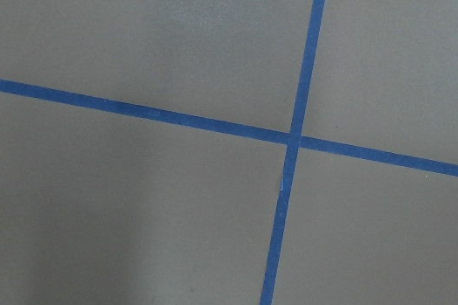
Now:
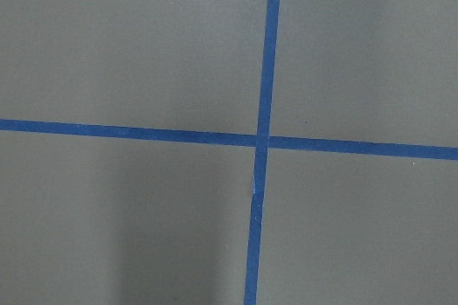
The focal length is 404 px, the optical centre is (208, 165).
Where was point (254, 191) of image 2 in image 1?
[282, 188]
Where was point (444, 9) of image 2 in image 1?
out of view
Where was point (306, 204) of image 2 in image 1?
[329, 205]
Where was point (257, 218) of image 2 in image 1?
[281, 215]
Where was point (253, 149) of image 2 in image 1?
[285, 146]
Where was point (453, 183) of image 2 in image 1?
[456, 197]
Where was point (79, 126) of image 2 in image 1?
[105, 101]
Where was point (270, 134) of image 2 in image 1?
[302, 134]
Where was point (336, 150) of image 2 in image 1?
[361, 157]
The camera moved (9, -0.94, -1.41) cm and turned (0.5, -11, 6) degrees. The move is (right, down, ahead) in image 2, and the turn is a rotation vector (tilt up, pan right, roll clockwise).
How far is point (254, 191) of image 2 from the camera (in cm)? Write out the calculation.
Same point in image 1: (282, 188)
Lens distortion: small
Without the rotation = (282, 188) rotated by (-0.5, 11, -6) degrees = (368, 180)
Disparity in x = 368 - 254 = 114 px
Pixels from centre = 368 - 208 = 160 px
Depth = (focal length × move right - pixels from centre × move ahead) / disparity = (404 × 9 - 160 × (-1.41)) / 114 = (3636 - (-225.6)) / 114 = 3861.6 / 114 = 33.9 cm
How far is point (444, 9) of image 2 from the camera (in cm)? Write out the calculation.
Same point in image 1: out of view, so can't triangulate
Estimated depth ≈ 32.6 cm
